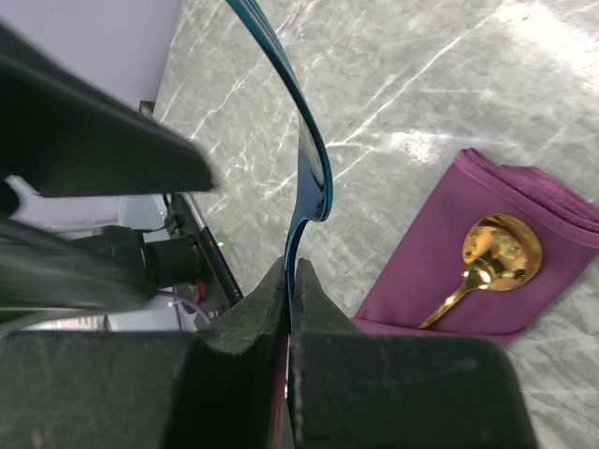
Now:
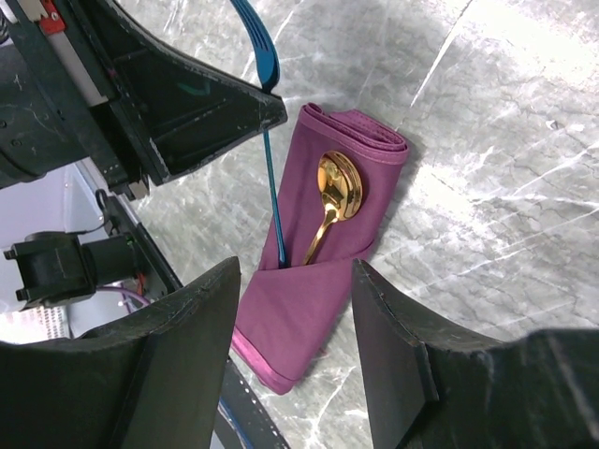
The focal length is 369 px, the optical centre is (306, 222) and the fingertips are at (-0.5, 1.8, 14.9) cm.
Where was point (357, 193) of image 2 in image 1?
[531, 269]
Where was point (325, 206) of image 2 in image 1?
[471, 270]
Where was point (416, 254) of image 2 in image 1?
[588, 352]
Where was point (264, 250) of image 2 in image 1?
[368, 297]
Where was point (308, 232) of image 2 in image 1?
[435, 292]
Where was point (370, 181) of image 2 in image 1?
[548, 259]
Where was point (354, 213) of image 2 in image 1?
[513, 287]
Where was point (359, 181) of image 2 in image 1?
[538, 258]
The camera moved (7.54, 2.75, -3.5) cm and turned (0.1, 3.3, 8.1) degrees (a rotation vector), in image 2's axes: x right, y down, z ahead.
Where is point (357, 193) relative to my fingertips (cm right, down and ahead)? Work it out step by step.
In image 1: (531, 269)
Lens distortion: small
Without the rotation = (531, 269) rotated by (-0.1, -3.3, -8.1) degrees = (507, 238)
Parallax in x = 507 − 357 = 150 px
Pixels from centre = 507 − 306 = 201 px
Depth = (focal length × move right − pixels from centre × move ahead) / parallax = (369 × 7.54 − 201 × (-3.5)) / 150 = (2782.26 − (-703.5)) / 150 = 3485.76 / 150 = 23.2 cm
Right of the camera = (x − centre x) × depth / focal length = (357 − 306) × 23.2 / 369 = 3.2 cm
Down from the camera = (y − centre y) × depth / focal length = (193 − 222) × 23.2 / 369 = -1.8 cm
From the fingertips = (right, down, depth) − fingertips = (3.2, -1.8, 23.2) − (-0.5, 1.8, 14.9) = (3.7, -3.6, 8.3) cm
Between the fingers? no
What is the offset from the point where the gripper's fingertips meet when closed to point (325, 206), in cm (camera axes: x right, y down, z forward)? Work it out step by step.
In image 1: (471, 270)
Lens distortion: small
Without the rotation = (471, 270) rotated by (-0.1, -3.3, -8.1) degrees = (451, 248)
Parallax in x = 451 − 325 = 126 px
Pixels from centre = 451 − 306 = 145 px
Depth = (focal length × move right − pixels from centre × move ahead) / parallax = (369 × 7.54 − 145 × (-3.5)) / 126 = (2782.26 − (-507.5)) / 126 = 3289.76 / 126 = 26.1 cm
Right of the camera = (x − centre x) × depth / focal length = (325 − 306) × 26.1 / 369 = 1.3 cm
Down from the camera = (y − centre y) × depth / focal length = (206 − 222) × 26.1 / 369 = -1.1 cm
From the fingertips = (right, down, depth) − fingertips = (1.3, -1.1, 26.1) − (-0.5, 1.8, 14.9) = (1.8, -2.9, 11.2) cm
Between the fingers? no
